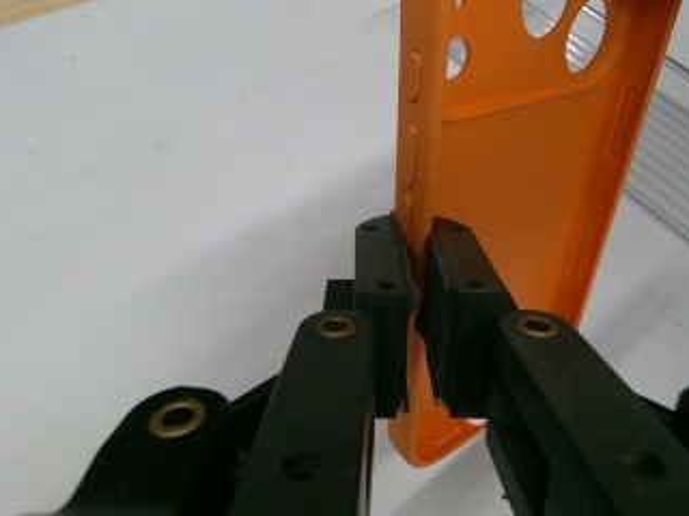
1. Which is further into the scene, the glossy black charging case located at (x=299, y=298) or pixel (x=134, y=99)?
glossy black charging case not found
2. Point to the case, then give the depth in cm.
(x=526, y=162), 10.5 centimetres
